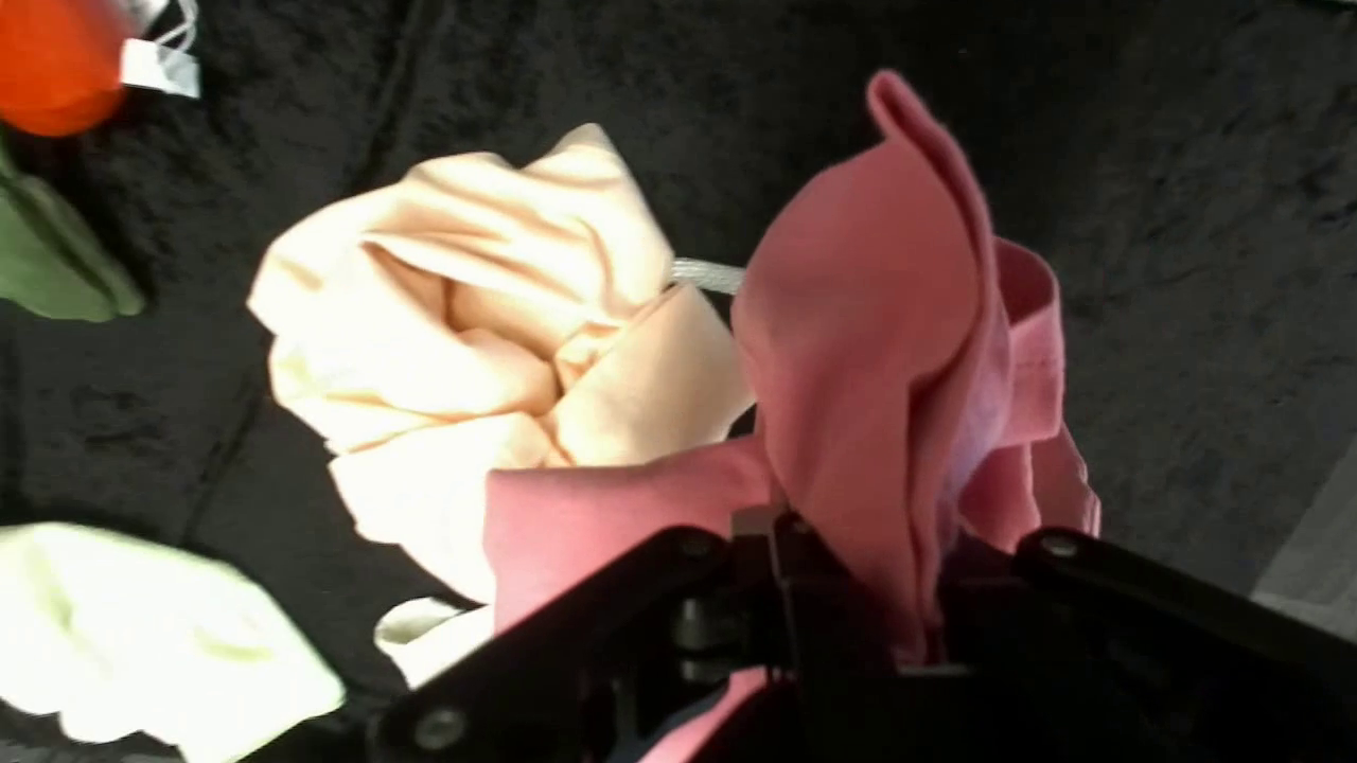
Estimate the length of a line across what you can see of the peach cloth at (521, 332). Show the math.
Actual span ~ 19.0 cm
Endpoints: (333, 451), (666, 242)
Span in pixels = sqrt((666 - 333)**2 + (451 - 242)**2) = 393 px
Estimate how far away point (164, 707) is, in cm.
48.3
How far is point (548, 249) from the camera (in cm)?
33.7
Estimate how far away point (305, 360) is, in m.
0.323
